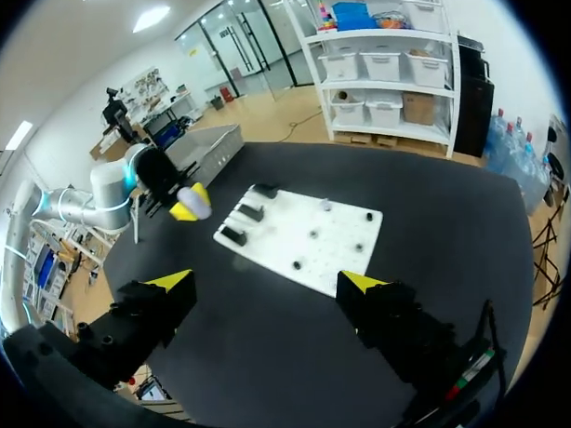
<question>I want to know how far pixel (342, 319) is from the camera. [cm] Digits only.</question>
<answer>23.6</answer>
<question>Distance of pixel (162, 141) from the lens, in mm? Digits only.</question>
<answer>2943</answer>
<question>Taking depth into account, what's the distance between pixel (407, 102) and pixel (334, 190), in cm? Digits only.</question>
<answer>148.7</answer>
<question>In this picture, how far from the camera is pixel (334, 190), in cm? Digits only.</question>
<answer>38.2</answer>
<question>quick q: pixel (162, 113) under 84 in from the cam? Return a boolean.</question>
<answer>False</answer>
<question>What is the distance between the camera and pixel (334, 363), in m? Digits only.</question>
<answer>0.200</answer>
